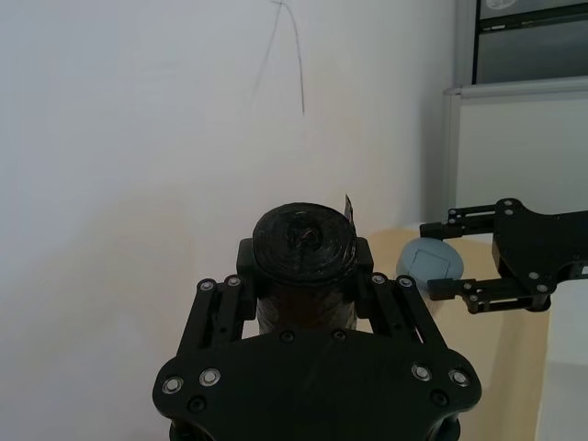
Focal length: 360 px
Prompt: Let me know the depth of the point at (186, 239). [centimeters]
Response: 29.5

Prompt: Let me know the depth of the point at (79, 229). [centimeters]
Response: 22.0

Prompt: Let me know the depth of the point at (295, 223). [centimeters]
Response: 16.5

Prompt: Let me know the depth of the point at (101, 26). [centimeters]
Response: 20.1

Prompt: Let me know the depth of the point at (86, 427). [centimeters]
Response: 23.7

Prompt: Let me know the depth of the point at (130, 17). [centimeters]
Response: 21.4

